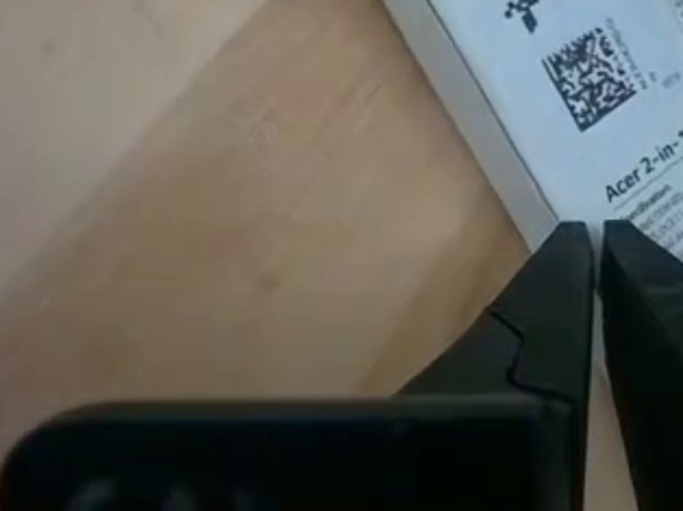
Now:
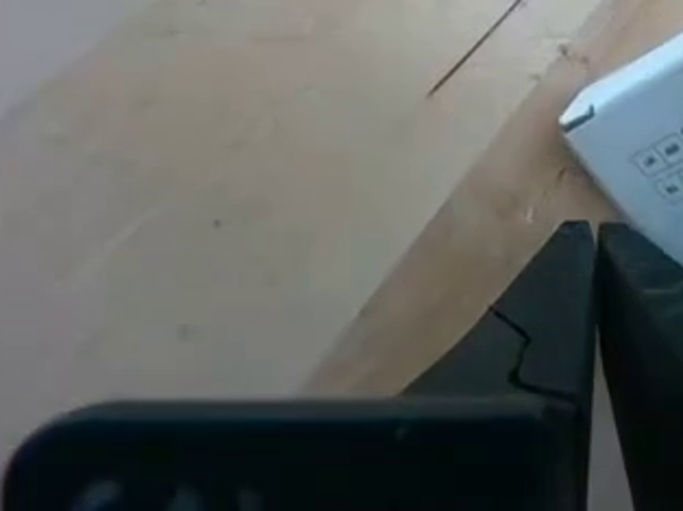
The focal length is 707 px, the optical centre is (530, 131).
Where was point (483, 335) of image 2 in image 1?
on the gripper
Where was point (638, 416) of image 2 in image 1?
on the gripper
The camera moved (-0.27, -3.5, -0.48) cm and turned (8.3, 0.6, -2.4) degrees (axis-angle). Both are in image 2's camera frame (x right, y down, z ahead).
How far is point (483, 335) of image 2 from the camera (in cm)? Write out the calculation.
Same point in image 1: it moves with the camera, so can't triangulate
Depth: about 6.8 cm
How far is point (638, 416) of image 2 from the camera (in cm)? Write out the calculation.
Same point in image 1: it moves with the camera, so can't triangulate
Depth: about 8.0 cm
